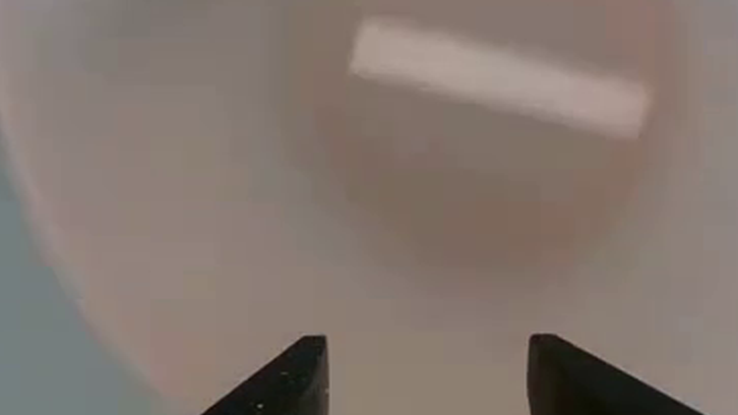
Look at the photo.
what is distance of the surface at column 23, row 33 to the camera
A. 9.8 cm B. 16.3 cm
B.
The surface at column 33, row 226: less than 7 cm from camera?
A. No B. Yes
A.
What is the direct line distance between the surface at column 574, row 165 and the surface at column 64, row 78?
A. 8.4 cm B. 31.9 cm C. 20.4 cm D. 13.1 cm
D.
